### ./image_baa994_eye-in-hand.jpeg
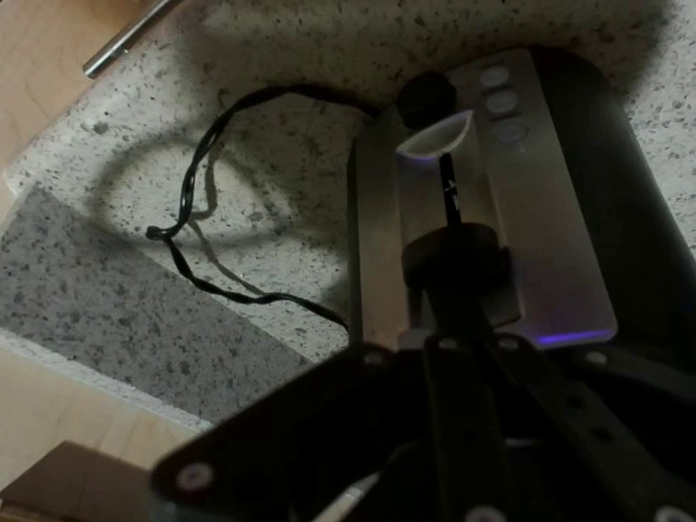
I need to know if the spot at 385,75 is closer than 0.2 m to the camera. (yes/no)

no

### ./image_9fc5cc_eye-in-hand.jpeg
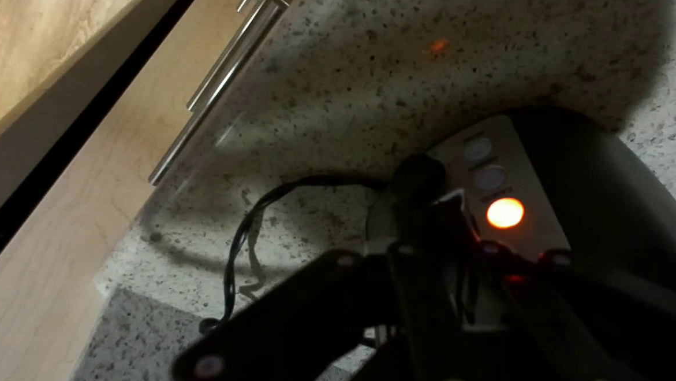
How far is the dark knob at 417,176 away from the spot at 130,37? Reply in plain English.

It comes to 0.592 m.

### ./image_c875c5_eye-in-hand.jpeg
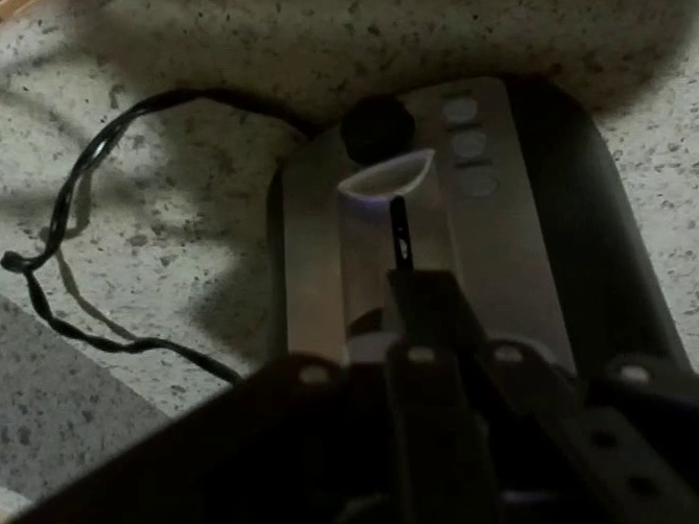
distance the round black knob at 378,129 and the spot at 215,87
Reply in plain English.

Roughly 0.082 m.

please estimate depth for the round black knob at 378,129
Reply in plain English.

It's 0.297 m away.

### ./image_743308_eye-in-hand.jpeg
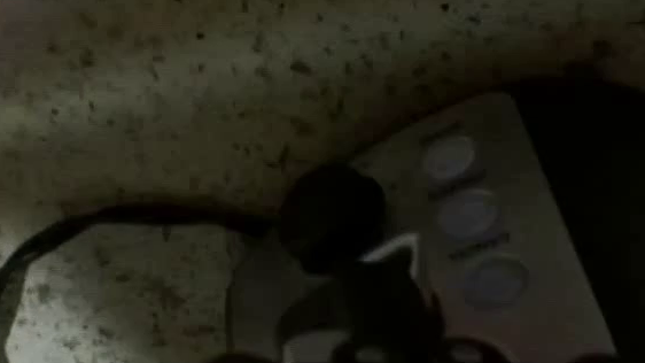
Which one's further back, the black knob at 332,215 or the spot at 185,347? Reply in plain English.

The spot at 185,347 lies farther out.

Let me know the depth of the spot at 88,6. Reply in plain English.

It's roughly 0.219 m from the lens.

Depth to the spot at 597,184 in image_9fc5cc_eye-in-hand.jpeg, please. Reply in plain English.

Around 0.170 m.

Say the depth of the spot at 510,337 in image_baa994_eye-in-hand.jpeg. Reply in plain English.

0.128 m, roughly.

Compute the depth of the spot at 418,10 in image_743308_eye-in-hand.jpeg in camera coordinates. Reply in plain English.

I'd say 0.231 m.

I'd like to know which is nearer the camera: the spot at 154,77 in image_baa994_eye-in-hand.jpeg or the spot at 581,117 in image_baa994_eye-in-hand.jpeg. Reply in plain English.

The spot at 581,117 in image_baa994_eye-in-hand.jpeg, by the look of it.

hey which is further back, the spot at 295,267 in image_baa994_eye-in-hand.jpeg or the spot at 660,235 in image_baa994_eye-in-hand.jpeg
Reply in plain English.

The spot at 295,267 in image_baa994_eye-in-hand.jpeg is more distant.

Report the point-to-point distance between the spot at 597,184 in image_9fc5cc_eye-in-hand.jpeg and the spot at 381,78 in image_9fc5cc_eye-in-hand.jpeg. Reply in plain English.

approx 0.112 m

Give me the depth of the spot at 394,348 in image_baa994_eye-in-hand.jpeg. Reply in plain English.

Close to 0.196 m.

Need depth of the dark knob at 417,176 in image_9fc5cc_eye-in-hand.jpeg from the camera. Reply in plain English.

About 0.205 m from the camera.

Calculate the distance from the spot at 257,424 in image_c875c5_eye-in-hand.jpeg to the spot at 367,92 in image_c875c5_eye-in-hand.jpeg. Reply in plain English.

I'd say 0.253 m.

